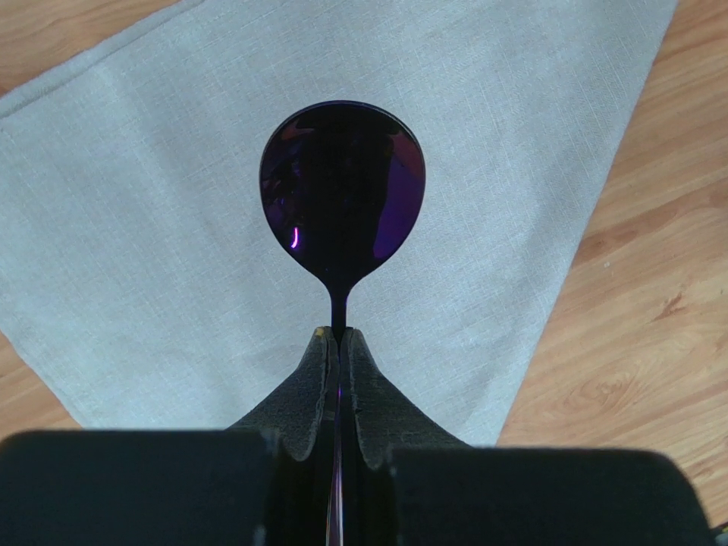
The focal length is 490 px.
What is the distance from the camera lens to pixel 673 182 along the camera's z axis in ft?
0.98

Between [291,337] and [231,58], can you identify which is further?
[291,337]

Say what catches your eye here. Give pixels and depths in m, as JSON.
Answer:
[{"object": "spoon", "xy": [342, 187], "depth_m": 0.118}, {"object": "napkin", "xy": [112, 228], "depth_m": 0.238}]

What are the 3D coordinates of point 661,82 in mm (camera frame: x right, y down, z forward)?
(166, -106, 281)

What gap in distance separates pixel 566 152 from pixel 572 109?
0.02 m

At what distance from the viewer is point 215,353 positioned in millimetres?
266

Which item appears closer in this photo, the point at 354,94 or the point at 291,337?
the point at 354,94

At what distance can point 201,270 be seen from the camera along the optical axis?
25.2 cm

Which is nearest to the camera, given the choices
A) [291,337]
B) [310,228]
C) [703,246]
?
[310,228]

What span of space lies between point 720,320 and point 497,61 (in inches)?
9.24

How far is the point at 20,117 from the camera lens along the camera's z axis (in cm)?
21.6

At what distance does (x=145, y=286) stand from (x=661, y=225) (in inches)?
11.87

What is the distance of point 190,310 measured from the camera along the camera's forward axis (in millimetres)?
257

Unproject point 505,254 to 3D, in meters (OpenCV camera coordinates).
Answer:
(0.081, -0.011, 0.286)

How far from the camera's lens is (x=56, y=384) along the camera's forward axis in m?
0.25

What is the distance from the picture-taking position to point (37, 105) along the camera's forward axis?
216 millimetres

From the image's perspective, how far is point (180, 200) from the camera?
241 mm

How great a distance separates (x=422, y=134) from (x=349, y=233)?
0.500 feet
